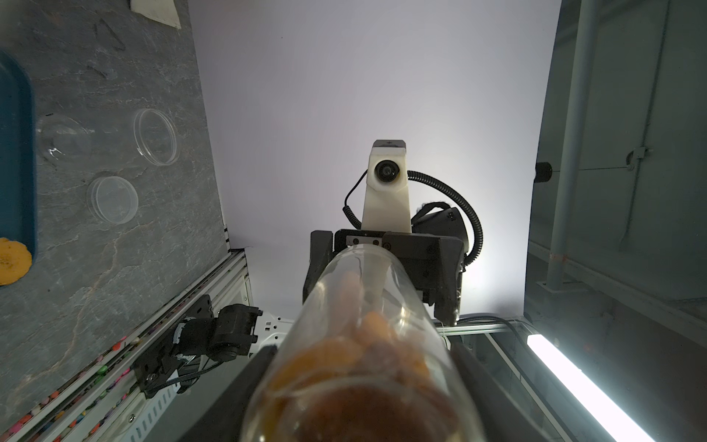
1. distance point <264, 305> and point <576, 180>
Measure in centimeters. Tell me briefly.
Just about 240.4 centimetres.
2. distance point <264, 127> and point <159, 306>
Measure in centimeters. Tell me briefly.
Just about 46.2 centimetres.
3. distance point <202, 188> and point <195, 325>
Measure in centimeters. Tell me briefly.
Just about 27.7 centimetres.
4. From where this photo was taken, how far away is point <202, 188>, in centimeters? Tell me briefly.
It's roughly 56.8 centimetres from the lens.
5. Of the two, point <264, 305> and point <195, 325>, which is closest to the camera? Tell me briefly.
Point <195, 325>, by the look of it.
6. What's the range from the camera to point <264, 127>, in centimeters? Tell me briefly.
Its depth is about 68.2 centimetres.
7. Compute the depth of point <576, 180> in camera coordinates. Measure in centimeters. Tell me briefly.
It's roughly 195.8 centimetres from the lens.
